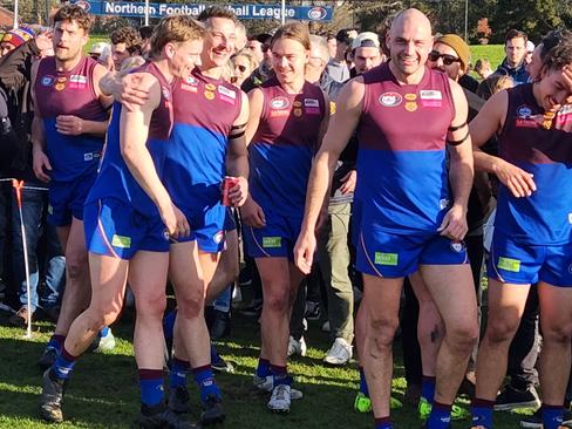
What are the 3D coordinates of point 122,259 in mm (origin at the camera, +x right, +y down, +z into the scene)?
(-854, 236, 4962)

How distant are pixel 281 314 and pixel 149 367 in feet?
3.23

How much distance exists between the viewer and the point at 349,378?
20.8ft

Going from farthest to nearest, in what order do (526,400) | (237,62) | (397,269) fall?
(237,62) → (526,400) → (397,269)

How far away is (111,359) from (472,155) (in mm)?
3067

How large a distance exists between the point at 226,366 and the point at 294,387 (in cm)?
57

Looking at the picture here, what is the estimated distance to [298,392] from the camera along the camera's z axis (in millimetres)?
5915

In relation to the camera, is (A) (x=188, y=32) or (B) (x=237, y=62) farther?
(B) (x=237, y=62)

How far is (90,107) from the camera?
20.8ft

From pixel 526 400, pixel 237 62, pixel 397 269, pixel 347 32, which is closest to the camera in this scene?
pixel 397 269

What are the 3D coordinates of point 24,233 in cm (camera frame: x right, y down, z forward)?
(-201, 15, 730)

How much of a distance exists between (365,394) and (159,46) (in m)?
2.37

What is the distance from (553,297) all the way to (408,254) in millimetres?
804

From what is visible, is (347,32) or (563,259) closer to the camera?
(563,259)

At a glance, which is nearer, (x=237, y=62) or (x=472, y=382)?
(x=472, y=382)

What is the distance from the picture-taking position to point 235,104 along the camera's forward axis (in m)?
5.32

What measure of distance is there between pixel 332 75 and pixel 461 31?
4144 centimetres

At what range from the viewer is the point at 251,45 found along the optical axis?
30.8 ft

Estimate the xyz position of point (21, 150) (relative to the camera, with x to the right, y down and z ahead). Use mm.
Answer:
(-1927, -466, 6954)

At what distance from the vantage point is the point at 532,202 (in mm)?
4784

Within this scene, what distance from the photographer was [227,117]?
5.27 meters

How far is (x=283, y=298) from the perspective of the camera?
569 centimetres

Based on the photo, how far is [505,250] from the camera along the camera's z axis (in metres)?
4.85
